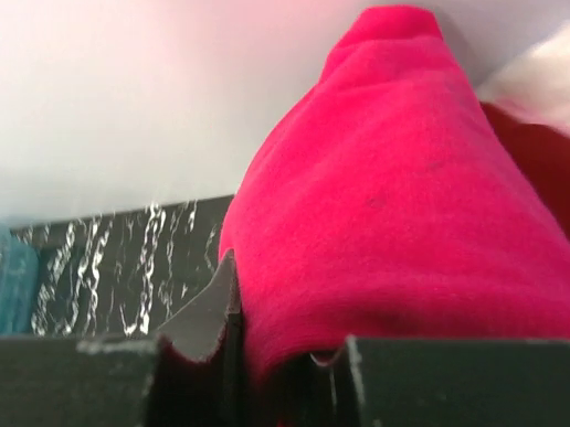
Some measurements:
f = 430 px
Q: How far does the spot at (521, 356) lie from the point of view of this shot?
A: ~3.4 cm
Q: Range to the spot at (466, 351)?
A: ~3.4 cm
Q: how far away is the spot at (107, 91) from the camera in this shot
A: ~33.6 cm
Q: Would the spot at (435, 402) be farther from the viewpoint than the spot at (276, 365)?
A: No
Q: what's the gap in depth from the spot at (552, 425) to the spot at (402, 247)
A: ~7.2 cm
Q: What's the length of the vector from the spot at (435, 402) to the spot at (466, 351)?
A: ~0.5 cm
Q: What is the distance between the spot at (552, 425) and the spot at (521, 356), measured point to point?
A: ~0.5 cm
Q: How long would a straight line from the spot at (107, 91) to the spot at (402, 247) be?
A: ~30.7 cm
